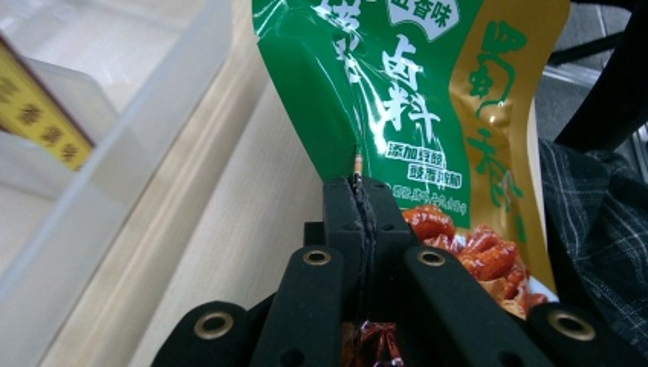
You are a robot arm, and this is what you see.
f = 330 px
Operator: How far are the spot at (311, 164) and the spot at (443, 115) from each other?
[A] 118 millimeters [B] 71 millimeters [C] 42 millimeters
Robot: B
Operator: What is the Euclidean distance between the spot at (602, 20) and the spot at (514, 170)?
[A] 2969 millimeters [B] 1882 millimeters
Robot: B
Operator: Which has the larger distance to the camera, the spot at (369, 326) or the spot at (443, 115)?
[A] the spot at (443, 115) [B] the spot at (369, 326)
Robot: A
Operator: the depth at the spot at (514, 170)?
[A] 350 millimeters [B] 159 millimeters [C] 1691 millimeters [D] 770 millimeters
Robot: B
